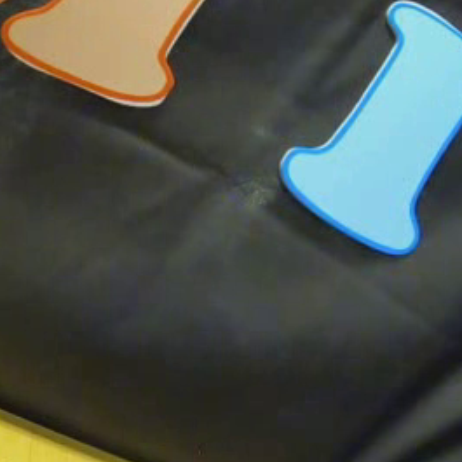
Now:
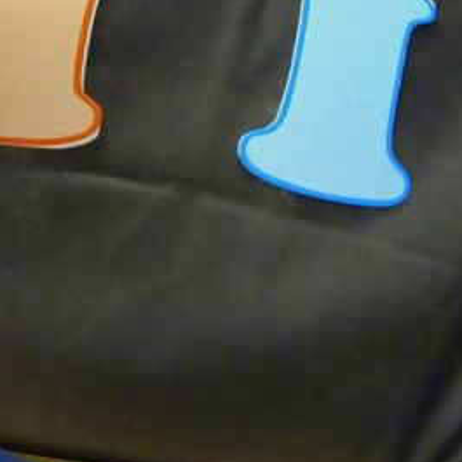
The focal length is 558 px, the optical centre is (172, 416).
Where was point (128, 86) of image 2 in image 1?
[207, 68]
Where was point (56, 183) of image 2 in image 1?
[101, 134]
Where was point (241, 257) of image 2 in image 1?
[245, 258]
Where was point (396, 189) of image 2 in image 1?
[405, 240]
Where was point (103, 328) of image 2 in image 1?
[89, 288]
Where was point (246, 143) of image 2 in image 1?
[291, 156]
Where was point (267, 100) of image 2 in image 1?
[325, 123]
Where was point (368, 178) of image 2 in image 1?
[385, 223]
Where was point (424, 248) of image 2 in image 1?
[408, 301]
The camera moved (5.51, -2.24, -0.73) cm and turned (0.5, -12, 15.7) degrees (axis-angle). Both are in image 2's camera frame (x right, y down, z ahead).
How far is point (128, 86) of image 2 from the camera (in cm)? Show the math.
Match in image 1: (207, 68)
Lens distortion: too large to triangulate
Depth ≈ 38.0 cm
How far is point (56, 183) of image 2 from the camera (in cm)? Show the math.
Match in image 1: (101, 134)
Lens distortion: too large to triangulate
Depth ≈ 41.6 cm
